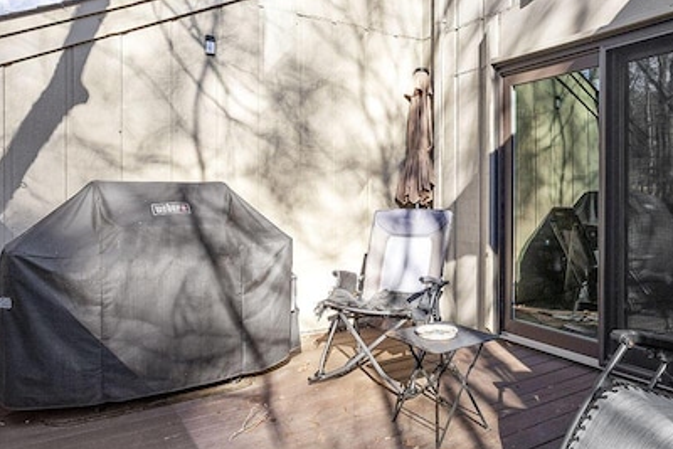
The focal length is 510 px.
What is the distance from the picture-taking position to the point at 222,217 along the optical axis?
131 inches

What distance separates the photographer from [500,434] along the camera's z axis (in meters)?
2.57

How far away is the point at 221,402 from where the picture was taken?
124 inches

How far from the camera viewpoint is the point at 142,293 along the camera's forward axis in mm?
3044

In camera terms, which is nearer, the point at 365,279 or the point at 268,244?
the point at 268,244

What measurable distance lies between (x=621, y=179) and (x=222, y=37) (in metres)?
3.11

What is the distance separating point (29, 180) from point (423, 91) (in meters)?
3.17

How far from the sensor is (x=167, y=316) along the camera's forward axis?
10.2 feet

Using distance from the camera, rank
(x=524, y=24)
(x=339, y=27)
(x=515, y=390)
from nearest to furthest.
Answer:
(x=515, y=390) < (x=524, y=24) < (x=339, y=27)

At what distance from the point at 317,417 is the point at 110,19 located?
295cm

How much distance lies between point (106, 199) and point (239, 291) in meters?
0.94

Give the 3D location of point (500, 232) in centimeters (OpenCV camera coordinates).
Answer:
(136, 7, 414)

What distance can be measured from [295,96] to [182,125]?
0.97 metres

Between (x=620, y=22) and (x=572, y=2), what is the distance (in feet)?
1.50

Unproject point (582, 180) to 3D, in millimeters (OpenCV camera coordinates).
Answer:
(1774, -314, 3519)

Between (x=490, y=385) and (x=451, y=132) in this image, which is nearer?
(x=490, y=385)

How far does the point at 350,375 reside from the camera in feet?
11.5

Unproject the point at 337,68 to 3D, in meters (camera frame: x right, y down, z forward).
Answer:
(0.02, -1.41, 4.52)

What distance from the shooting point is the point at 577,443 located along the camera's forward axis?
1.82m

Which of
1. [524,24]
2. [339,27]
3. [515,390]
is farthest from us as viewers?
[339,27]

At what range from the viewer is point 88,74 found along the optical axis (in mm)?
3610

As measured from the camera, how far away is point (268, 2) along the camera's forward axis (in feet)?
13.7

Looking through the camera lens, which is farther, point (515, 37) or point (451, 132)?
point (451, 132)
